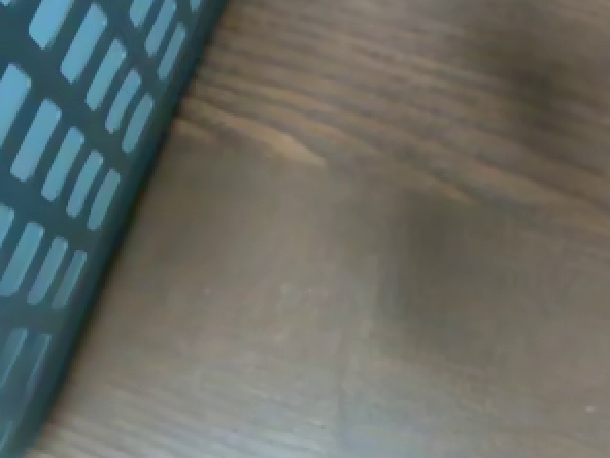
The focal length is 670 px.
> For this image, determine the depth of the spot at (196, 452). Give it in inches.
approximately 12.1 inches
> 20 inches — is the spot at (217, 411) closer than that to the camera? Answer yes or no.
yes
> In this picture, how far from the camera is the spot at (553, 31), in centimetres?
approximately 34.1 centimetres
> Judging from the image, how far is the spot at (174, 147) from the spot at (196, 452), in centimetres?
approximately 15.1 centimetres
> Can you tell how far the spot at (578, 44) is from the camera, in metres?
approximately 0.337 metres
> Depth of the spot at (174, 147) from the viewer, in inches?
approximately 13.9 inches
